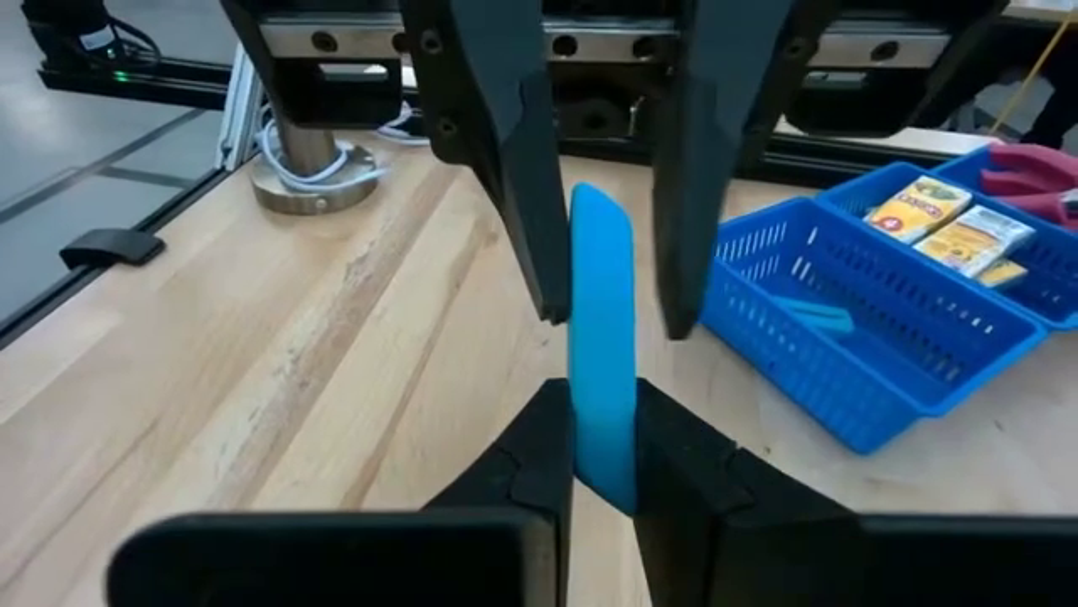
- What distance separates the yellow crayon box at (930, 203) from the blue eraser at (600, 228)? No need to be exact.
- 37cm
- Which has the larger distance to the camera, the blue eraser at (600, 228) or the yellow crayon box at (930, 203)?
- The yellow crayon box
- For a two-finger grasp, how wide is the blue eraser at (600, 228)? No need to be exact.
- 1cm
